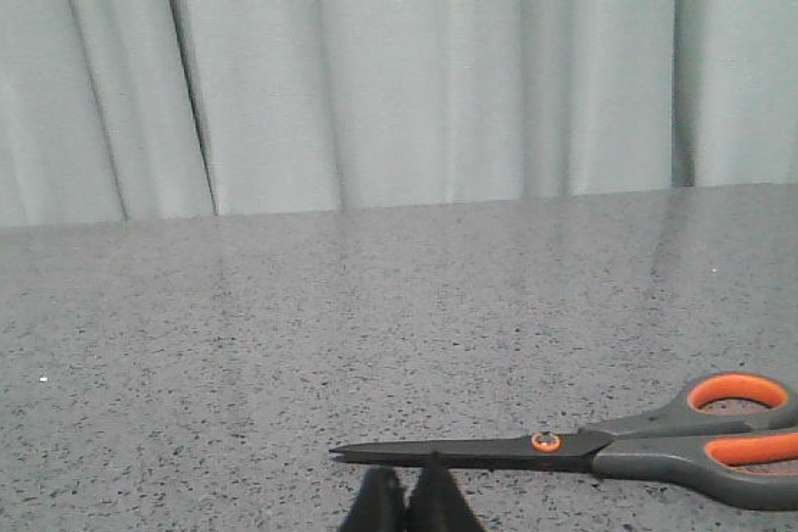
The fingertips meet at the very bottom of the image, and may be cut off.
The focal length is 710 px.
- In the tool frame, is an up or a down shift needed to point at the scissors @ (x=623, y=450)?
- You'd move down.
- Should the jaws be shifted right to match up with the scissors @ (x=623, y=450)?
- yep
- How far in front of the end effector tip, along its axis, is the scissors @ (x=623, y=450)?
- The scissors @ (x=623, y=450) is 12.6 cm ahead.
